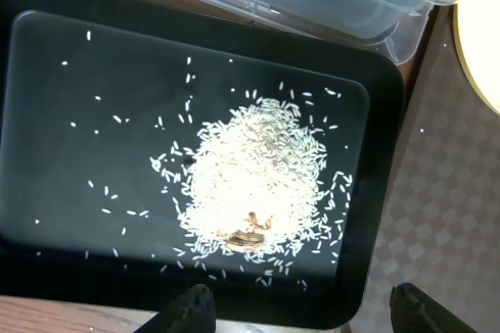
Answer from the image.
in my own camera frame should I move up or down so I'm pointing straight at the black tray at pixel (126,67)
Reply in plain English. Answer: Nudge it up.
Sideways move to line up with the black tray, please. Reply in plain English. Answer: 11.8 cm to the left to line up with the black tray.
How far does the arm still need to advance before the fingertips are even with the black tray? Reply in plain English. Answer: About 16.4 cm, forward only.
